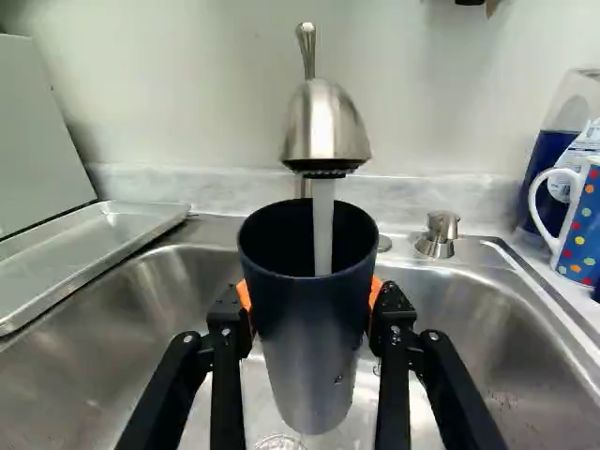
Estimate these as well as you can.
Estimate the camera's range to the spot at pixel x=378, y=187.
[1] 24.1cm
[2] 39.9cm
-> 2
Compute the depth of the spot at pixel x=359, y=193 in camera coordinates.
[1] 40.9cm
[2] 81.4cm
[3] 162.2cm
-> 1
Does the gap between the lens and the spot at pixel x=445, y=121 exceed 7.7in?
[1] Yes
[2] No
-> 1
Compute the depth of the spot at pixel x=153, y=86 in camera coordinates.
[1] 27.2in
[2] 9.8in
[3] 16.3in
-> 3
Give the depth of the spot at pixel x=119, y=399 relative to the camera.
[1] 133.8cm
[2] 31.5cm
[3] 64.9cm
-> 2
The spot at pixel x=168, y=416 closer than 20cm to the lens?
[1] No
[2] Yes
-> 2
